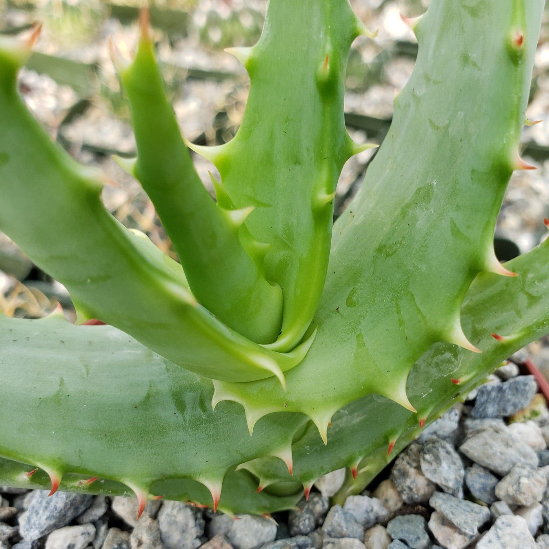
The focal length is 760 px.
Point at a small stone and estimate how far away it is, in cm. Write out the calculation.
Position in the image: (498, 451)
Edges: (462, 444), (536, 457)
Apparent size = √((536 − 462)² + (457 − 444)²) = 75 px
Actual size ≈ 1.4 cm
Depth = focal length × actual size ÷ apparent size = 760 × 1.4 ÷ 75 = 14.2 cm
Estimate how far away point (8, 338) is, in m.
0.12
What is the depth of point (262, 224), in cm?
11.2
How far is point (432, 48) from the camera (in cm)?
11.2
